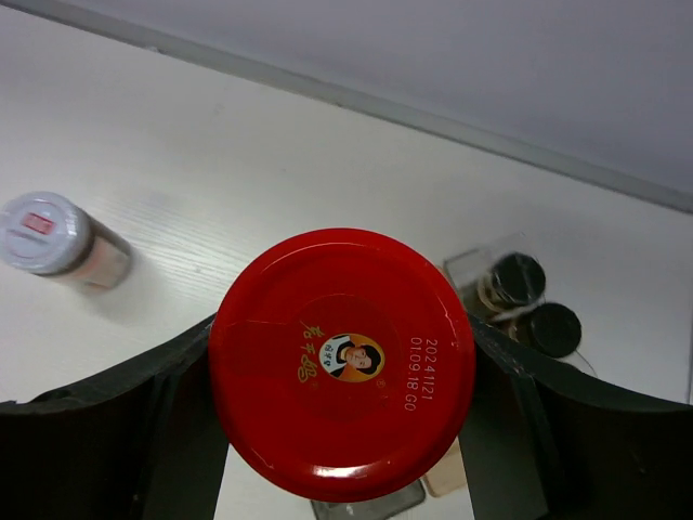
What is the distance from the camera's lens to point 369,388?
102 mm

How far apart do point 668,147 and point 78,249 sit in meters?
0.544

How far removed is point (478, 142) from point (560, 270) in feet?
0.536

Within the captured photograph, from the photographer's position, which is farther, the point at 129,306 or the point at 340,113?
the point at 340,113

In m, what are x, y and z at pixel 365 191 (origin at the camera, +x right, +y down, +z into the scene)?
(0.023, -0.068, 0.436)

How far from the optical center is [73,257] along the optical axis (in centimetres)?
31.7

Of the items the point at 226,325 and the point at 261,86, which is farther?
the point at 261,86

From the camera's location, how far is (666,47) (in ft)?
1.065

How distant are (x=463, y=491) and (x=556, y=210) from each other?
11.33 inches

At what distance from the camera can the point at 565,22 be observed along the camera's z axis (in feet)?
1.083

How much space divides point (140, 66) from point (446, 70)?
12.87 inches

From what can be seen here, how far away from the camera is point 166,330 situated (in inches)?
15.24

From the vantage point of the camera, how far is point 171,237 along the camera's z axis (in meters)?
0.411

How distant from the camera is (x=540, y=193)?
0.447 meters

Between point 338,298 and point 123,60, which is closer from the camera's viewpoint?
point 338,298

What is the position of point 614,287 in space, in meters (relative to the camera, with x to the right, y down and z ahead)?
(0.273, 0.029, 0.424)

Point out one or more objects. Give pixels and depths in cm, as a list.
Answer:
- red-lidded jar (342, 364): 10.3 cm

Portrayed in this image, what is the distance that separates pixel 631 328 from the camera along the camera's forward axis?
0.414 meters
